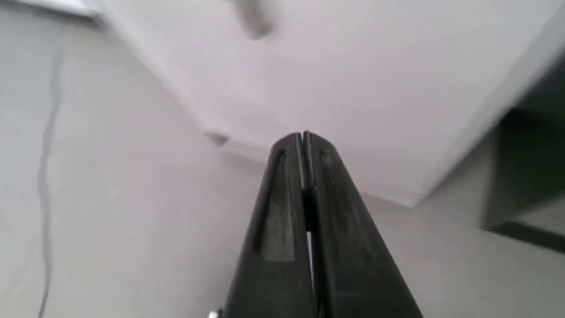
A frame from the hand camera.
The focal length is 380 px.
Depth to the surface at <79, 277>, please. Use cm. 101.0
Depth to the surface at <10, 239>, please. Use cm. 107.8
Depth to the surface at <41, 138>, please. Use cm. 114.9
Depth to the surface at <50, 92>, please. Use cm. 119.1
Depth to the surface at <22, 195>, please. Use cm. 110.9
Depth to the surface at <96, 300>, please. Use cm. 98.5
